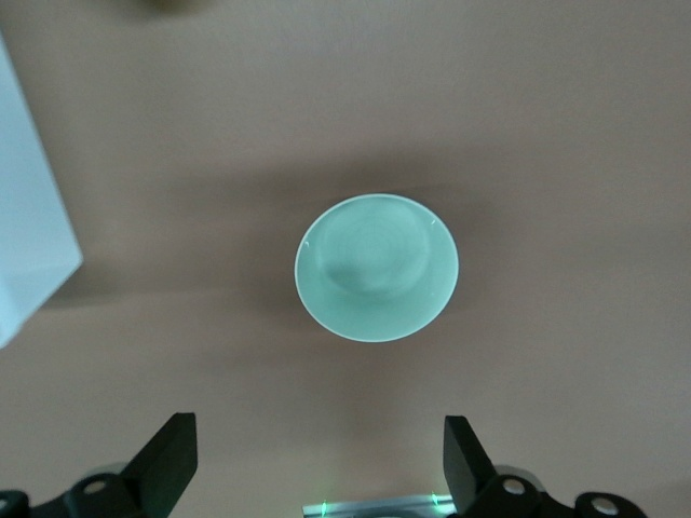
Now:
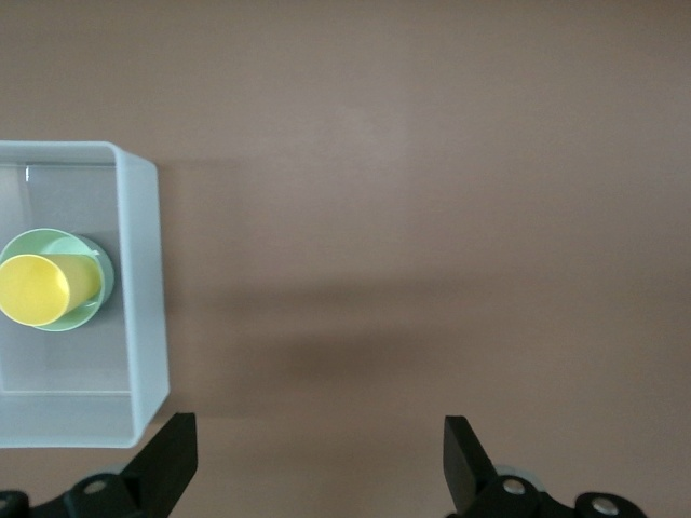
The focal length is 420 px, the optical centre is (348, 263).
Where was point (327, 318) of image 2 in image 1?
[317, 127]
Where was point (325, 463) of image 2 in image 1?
[333, 355]
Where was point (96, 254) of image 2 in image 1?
out of view
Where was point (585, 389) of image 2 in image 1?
out of view
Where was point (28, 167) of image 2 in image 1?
out of view
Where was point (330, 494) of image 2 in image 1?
[344, 393]
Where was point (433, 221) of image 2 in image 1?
out of view
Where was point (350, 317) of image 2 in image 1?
[357, 122]
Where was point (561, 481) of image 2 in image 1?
[671, 357]
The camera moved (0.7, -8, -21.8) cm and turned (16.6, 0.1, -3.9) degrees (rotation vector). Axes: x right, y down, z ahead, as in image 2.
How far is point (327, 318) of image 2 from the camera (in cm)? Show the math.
Match in image 1: (317, 127)
Lens distortion: small
With the camera's turn undone = (317, 127) rotated by (-16.6, -0.1, 3.9) degrees = (323, 251)
Parallax in y = 251 - 318 = -67 px
Pixels from centre = 251 - 263 = -12 px
Depth = (focal length × move down - pixels from centre × move ahead) / parallax = (420 × (-8) - (-12) × (-21.8)) / (-67) = (-3360 - 261.6) / (-67) = -3621.6 / (-67) = 54.1 cm
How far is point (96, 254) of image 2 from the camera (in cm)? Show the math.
Match in image 1: out of view, so can't triangulate
Estimated depth ≈ 50.0 cm
